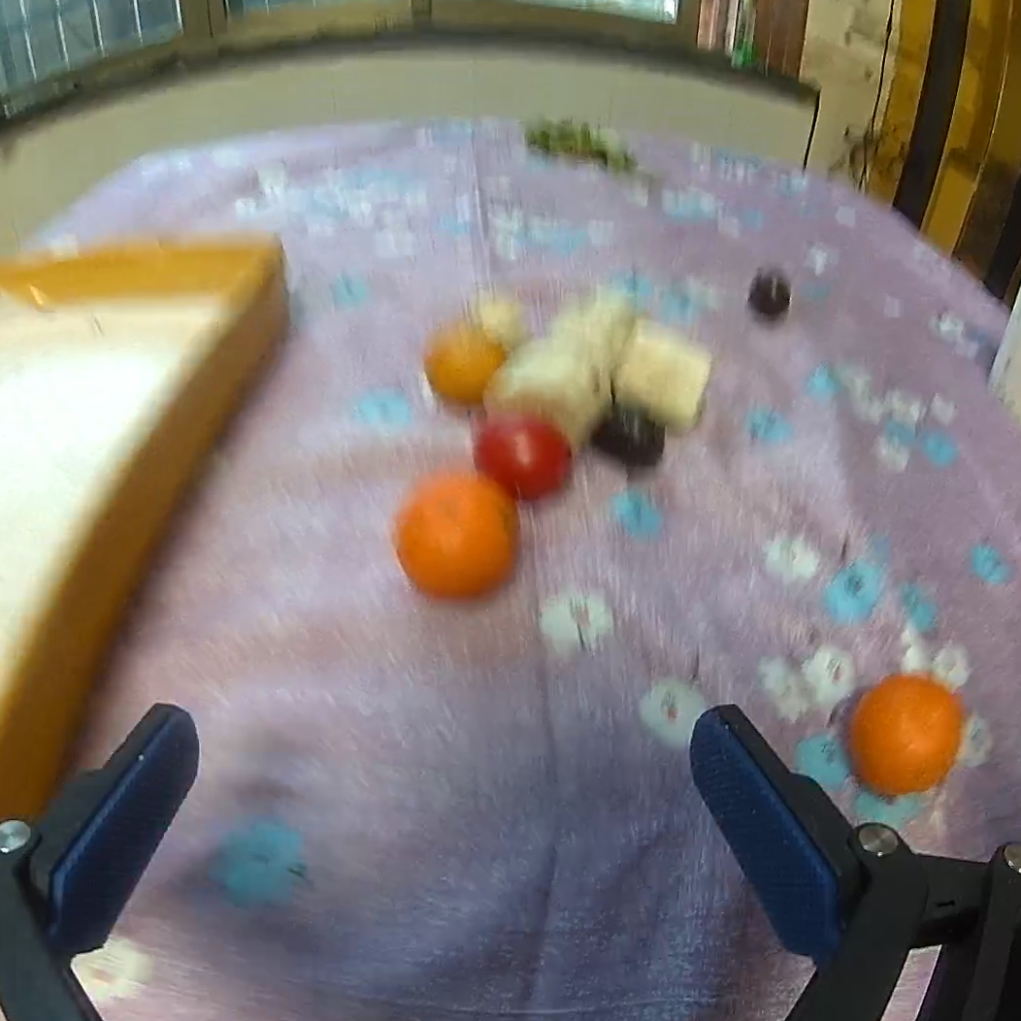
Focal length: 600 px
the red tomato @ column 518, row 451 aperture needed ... 3 cm
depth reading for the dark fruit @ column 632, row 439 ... 19 cm
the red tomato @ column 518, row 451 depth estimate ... 18 cm
